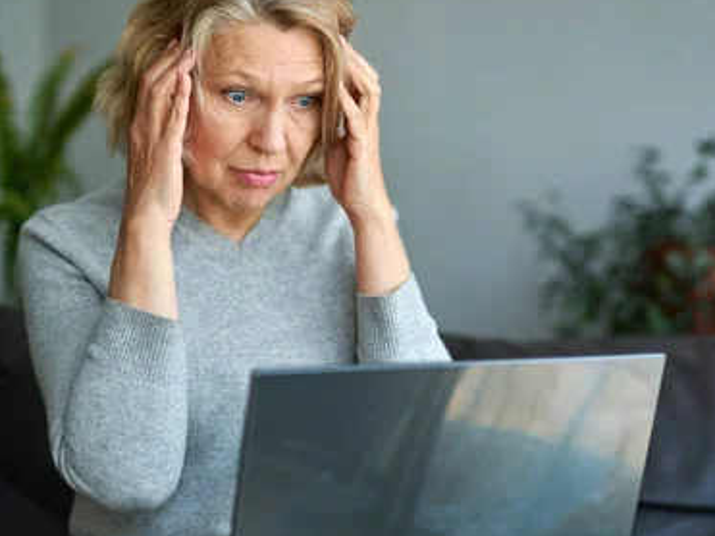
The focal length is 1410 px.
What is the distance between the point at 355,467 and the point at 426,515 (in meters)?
0.08

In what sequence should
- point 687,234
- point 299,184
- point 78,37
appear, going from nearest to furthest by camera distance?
point 299,184, point 687,234, point 78,37

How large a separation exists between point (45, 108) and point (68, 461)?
2558mm

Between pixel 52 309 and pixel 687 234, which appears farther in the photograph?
pixel 687 234

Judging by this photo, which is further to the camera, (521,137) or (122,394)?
(521,137)

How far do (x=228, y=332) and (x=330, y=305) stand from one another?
14cm

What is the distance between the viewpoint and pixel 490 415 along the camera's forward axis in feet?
3.73

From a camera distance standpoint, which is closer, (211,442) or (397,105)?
(211,442)

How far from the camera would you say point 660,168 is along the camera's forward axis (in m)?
3.68

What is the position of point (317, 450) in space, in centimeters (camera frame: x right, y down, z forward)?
(-3, 14, 107)

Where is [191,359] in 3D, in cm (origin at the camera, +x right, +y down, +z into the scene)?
(-18, 10, 156)

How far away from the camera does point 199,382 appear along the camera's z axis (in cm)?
155

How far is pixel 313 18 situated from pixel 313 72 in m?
0.06

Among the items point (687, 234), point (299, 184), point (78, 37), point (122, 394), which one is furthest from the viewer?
point (78, 37)

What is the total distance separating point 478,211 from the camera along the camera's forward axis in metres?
3.92

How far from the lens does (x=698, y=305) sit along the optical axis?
3.30 m

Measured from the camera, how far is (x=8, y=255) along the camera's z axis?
368 cm

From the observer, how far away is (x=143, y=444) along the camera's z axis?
1.42 meters

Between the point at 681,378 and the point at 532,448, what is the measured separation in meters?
0.77

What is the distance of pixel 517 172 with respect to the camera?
387 centimetres

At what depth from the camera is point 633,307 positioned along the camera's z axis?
342 cm

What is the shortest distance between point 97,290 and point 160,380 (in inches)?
7.6

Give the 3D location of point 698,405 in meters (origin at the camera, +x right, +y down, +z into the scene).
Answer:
(0.45, 0.18, 1.84)
